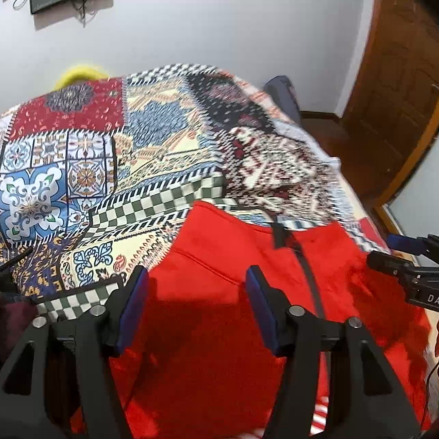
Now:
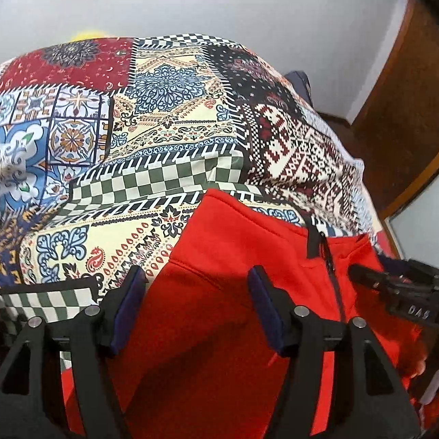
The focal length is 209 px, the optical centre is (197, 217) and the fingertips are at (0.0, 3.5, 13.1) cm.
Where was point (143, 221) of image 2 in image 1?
[149, 234]
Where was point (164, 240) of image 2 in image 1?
[165, 245]
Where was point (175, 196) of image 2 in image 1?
[170, 214]
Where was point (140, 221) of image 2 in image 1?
[148, 234]
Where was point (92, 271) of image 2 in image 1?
[118, 271]
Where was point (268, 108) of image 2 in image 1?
[241, 130]
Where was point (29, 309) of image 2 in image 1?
[68, 309]
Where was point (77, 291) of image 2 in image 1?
[108, 287]
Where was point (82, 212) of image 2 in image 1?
[104, 233]
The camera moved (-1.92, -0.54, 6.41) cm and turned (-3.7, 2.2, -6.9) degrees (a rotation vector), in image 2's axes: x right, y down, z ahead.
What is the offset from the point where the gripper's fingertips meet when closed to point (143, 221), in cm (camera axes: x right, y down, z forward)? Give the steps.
Match in image 1: (149, 234)
Lens distortion: small
With the camera's turn undone = (149, 234) rotated by (3.7, -2.2, 6.9) degrees = (140, 214)
Parallax in y = 214 − 221 = -7 px, too small to triangulate
Depth by eye ≈ 13.8 cm
Right of the camera = (x − centre x) × depth ÷ focal length = (143 − 197) × 13.8 ÷ 209 = -3.6 cm
Down from the camera = (y − centre y) × depth ÷ focal length = (221 − 217) × 13.8 ÷ 209 = 0.3 cm
From the fingertips = (right, down, depth) − fingertips = (-3.6, 0.3, 13.8) − (0.0, 3.5, 13.1) = (-3.6, -3.2, 0.7) cm
Between the fingers? no
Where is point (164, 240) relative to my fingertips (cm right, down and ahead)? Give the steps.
Match in image 1: (165, 245)
Lens distortion: small
With the camera's turn undone = (165, 245) rotated by (3.7, -2.2, 6.9) degrees = (155, 227)
Parallax in y = 227 − 240 = -13 px
Pixels from centre = 227 − 217 = 10 px
Depth = (focal length × move down − pixels from centre × move ahead) ÷ parallax = (209 × (-0.54) − 10 × 6.41) ÷ (-13) = (-112.86 − 64.1) ÷ (-13) = -176.96 ÷ (-13) = 13.6 cm
Right of the camera = (x − centre x) × depth ÷ focal length = (164 − 197) × 13.6 ÷ 209 = -2.1 cm
Down from the camera = (y − centre y) × depth ÷ focal length = (240 − 217) × 13.6 ÷ 209 = 1.5 cm
From the fingertips = (right, down, depth) − fingertips = (-2.1, 1.5, 13.6) − (0.0, 3.5, 13.1) = (-2.1, -2.0, 0.5) cm
Between the fingers? maybe
